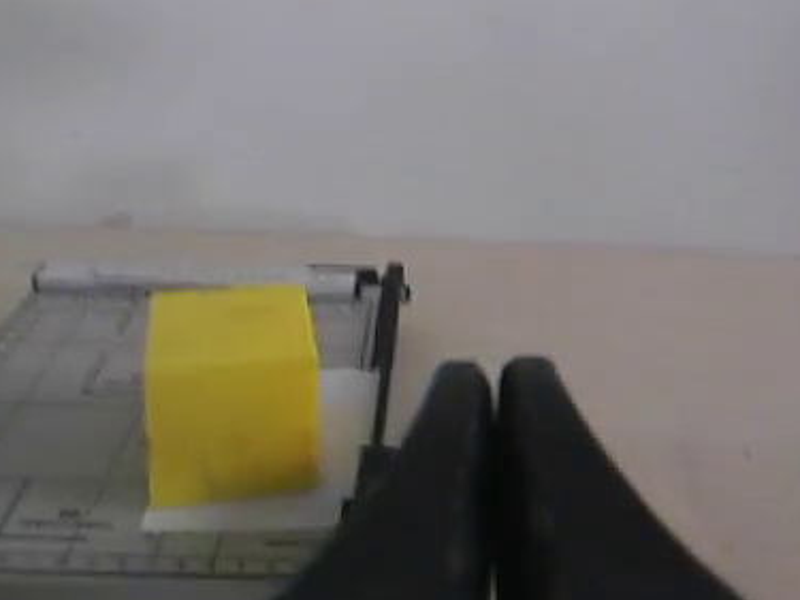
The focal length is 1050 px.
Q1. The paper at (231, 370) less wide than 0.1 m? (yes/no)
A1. Yes.

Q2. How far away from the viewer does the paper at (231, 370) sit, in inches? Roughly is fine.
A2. Depth: 15 in.

